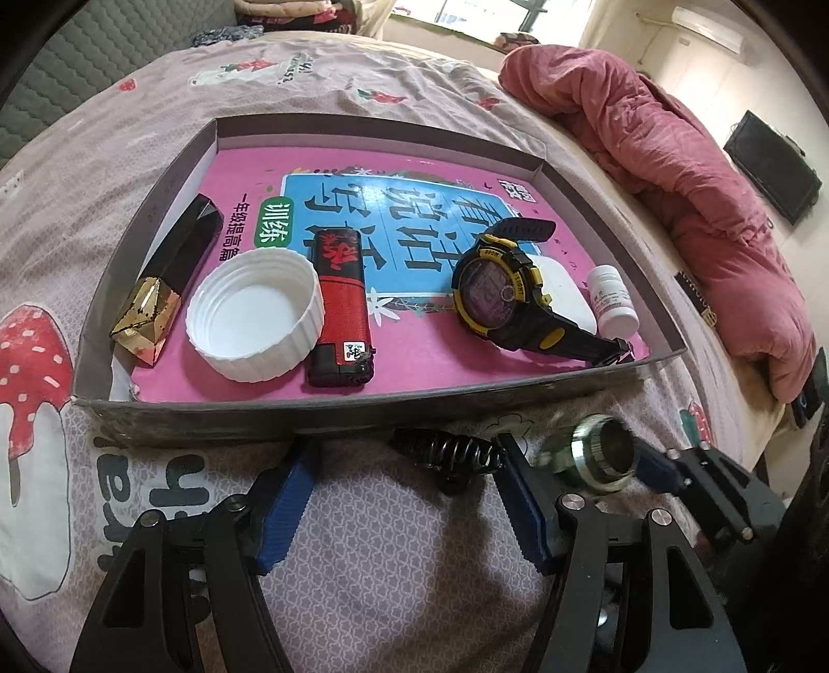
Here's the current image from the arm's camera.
**Compute the real length of the black spring clip at (446, 456). (in m) Return JSON.**
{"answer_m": 0.035}

**How far is the tray at (310, 414) from where the picture was taken? (in m) Return JSON.**
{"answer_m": 0.084}

**What's the range from the camera to the fitting at (601, 456)? (in m) Return JSON.**
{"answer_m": 0.106}

